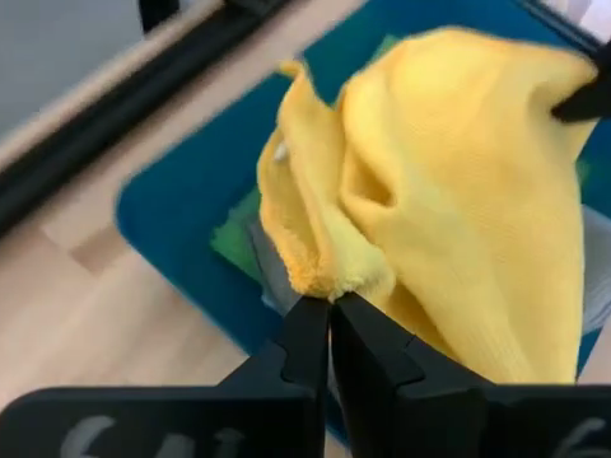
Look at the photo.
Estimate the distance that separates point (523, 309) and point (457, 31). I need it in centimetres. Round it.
13 cm
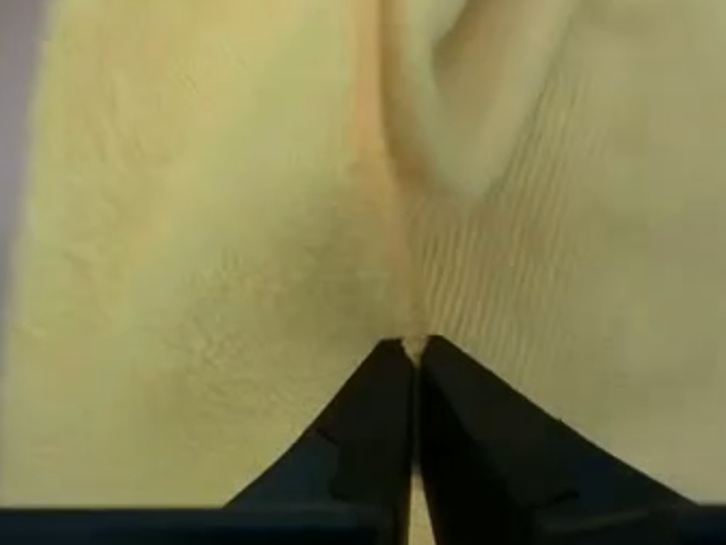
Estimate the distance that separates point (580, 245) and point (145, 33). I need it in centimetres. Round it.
10 cm
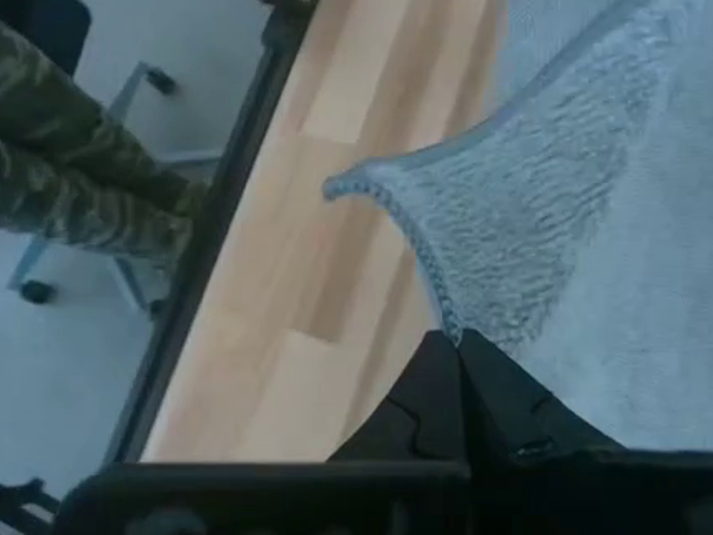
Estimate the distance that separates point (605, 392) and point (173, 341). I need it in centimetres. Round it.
21 cm
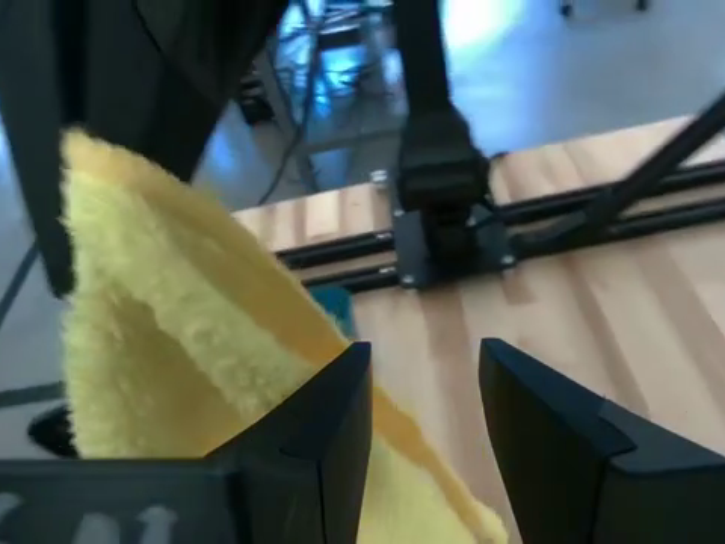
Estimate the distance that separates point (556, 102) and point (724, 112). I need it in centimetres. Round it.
191 cm
